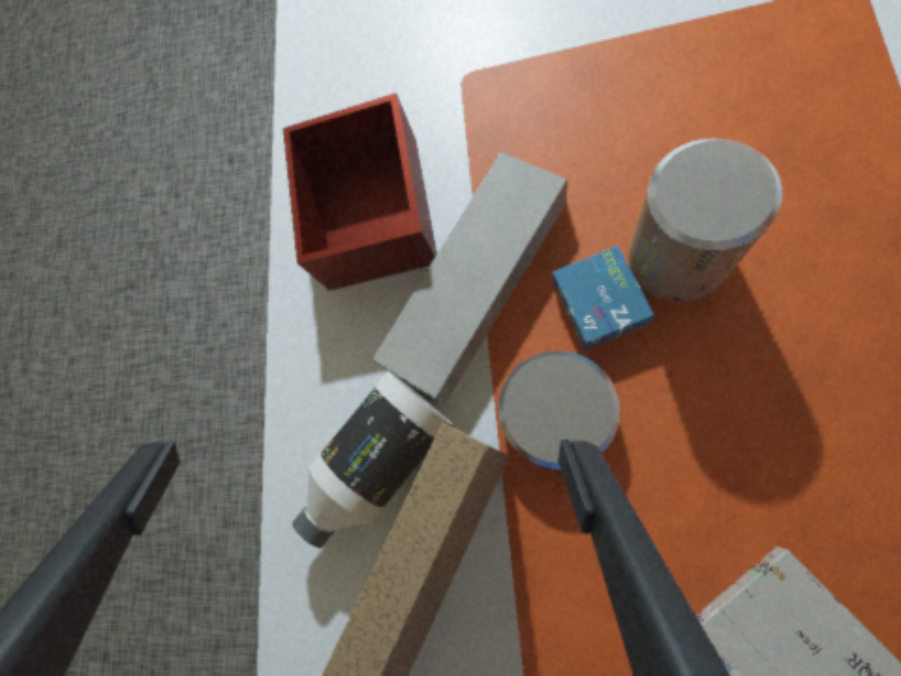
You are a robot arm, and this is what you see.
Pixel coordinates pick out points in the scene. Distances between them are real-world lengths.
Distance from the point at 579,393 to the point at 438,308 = 122 millimetres
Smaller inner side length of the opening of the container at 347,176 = 91 millimetres
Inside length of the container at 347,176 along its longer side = 116 millimetres
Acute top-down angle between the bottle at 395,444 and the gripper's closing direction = 49°
